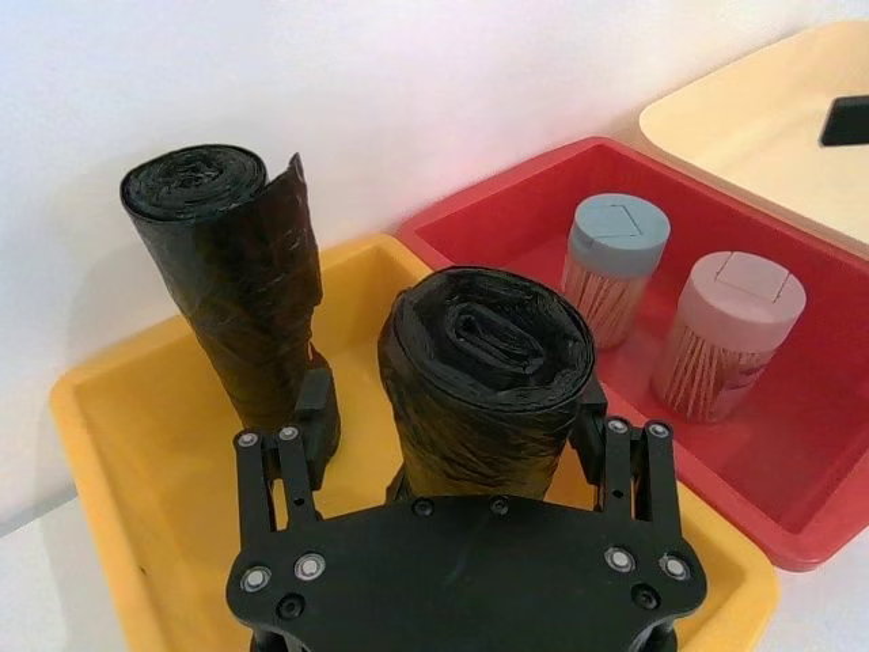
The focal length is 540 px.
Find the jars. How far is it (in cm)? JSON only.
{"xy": [739, 333], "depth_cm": 23.7}
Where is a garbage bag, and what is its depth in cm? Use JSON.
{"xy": [484, 353], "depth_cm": 13.1}
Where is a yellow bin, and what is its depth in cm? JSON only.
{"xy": [122, 450], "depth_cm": 25.0}
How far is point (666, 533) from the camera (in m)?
0.110
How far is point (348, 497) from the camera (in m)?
0.257
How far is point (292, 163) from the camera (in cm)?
16.5
